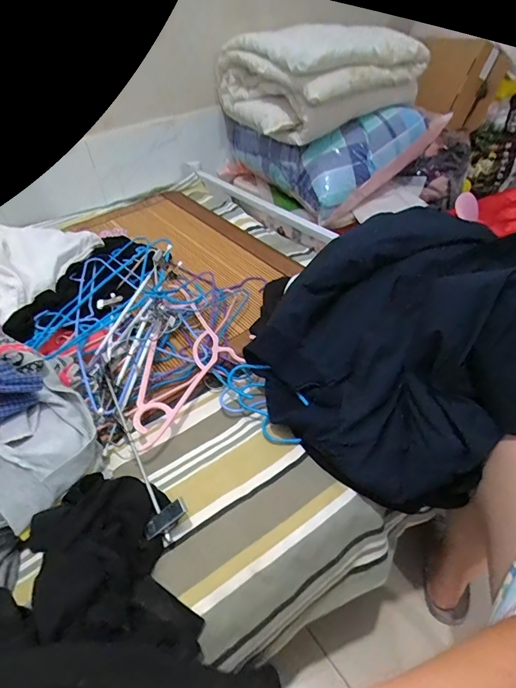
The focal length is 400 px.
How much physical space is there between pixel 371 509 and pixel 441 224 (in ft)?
1.815

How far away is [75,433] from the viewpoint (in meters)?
0.560

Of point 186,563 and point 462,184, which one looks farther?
point 462,184

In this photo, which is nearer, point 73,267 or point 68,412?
point 68,412

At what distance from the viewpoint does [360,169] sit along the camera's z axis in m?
1.289

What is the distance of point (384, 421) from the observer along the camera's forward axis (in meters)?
0.511

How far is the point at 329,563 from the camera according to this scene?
0.541 meters

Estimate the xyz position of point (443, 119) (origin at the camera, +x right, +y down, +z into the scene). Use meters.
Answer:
(0.701, -0.847, 1.506)

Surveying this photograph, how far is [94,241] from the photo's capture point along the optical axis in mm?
996

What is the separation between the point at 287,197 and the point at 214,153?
15.87 inches

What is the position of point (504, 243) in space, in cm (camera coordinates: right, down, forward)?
(42.1, -17.1, 68.0)

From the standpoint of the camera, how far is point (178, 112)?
1427 millimetres

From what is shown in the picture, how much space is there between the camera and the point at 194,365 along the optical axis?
707 mm

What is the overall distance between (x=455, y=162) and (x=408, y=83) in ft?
1.518

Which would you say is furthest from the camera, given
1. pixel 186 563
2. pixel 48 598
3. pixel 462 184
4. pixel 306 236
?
pixel 462 184

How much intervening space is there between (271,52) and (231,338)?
2.909ft

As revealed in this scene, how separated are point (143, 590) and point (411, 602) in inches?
24.31

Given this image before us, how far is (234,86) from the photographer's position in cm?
138.7

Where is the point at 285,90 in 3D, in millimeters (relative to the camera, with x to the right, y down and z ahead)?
(82, -753, 1186)

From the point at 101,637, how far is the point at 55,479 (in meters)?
0.192

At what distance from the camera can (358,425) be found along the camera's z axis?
528 millimetres

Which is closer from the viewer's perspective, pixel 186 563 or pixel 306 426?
pixel 186 563

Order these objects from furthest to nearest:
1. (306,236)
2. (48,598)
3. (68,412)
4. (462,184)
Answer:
(462,184) > (306,236) > (68,412) > (48,598)
